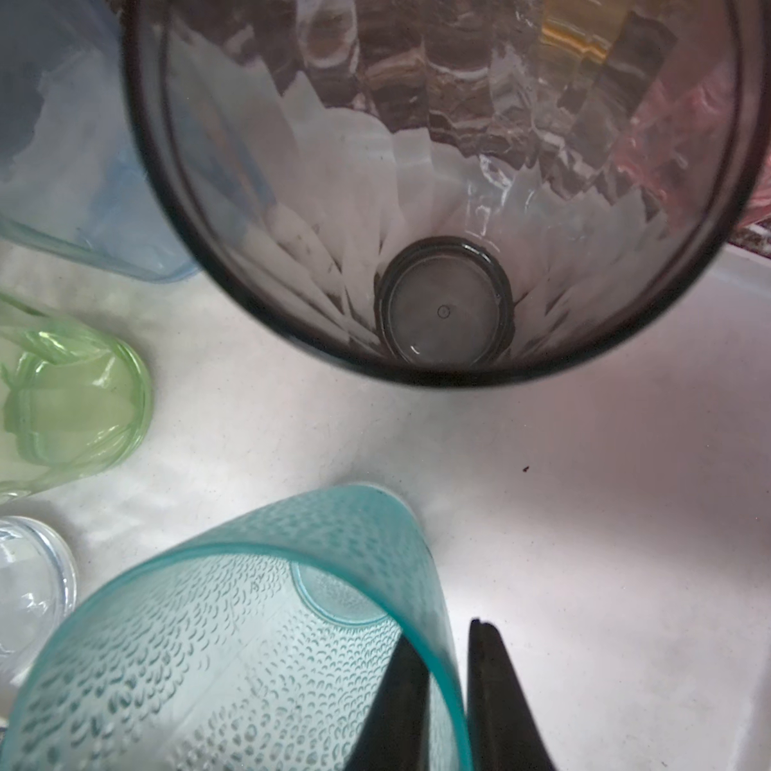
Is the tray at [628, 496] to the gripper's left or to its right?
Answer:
right
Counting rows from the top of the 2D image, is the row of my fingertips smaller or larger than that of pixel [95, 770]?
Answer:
smaller
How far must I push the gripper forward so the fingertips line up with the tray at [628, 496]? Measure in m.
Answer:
0.091
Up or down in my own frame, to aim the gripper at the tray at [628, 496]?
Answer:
down
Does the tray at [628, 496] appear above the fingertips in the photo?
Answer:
yes
